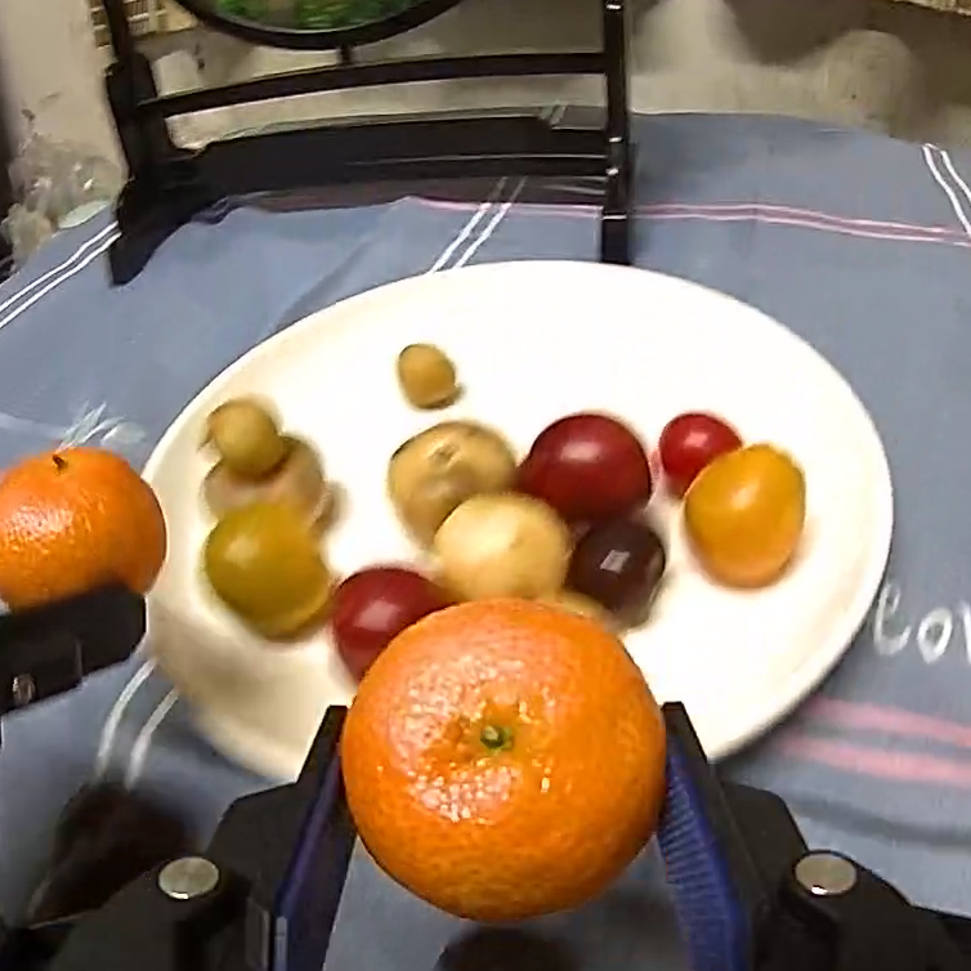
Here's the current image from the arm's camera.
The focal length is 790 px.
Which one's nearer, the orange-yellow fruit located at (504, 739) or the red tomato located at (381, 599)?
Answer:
The orange-yellow fruit
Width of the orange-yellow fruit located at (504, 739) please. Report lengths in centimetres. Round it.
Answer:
4 cm
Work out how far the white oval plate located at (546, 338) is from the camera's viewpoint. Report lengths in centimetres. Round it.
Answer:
34 cm
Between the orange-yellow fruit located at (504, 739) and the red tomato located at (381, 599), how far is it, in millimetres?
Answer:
118 mm
